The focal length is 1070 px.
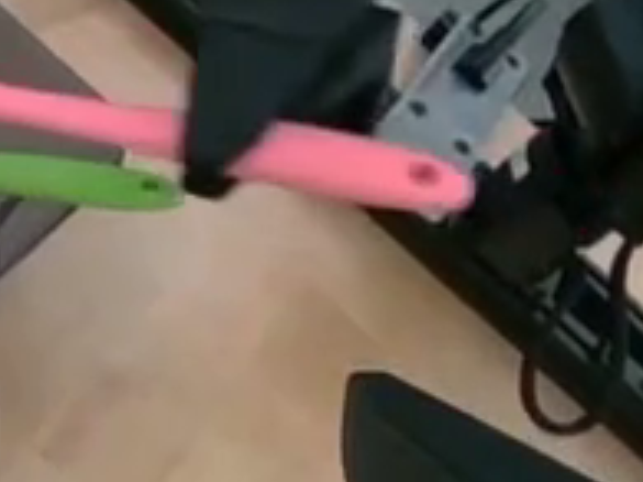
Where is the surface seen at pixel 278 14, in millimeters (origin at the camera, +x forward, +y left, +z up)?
(231, 10, 48)

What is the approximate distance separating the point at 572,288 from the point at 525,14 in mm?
196

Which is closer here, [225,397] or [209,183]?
[209,183]

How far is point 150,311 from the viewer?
1.371 ft

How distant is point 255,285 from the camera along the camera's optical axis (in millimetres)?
463

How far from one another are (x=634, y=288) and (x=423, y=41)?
177 millimetres

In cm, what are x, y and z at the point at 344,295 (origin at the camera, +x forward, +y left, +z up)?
(49.4, -0.8, -2.4)

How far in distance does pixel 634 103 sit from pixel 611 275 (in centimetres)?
10.9

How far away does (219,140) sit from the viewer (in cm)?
22.5

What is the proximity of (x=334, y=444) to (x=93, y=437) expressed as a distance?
0.109 m

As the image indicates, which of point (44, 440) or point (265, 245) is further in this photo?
point (265, 245)

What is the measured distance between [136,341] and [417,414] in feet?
1.045

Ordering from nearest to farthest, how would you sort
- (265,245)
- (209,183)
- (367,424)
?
1. (367,424)
2. (209,183)
3. (265,245)

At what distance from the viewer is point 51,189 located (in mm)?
307

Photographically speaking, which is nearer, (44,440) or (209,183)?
(209,183)

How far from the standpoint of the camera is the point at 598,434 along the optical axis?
21.50 inches

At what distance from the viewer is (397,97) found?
574 mm

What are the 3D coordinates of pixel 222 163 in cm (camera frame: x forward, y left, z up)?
(22.5, 2.1, 1.6)

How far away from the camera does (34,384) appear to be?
36.7 cm

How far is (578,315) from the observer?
0.559 metres

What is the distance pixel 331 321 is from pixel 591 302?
0.154 m

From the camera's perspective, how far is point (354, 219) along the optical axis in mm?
528

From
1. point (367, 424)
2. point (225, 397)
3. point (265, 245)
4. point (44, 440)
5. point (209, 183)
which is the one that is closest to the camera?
point (367, 424)
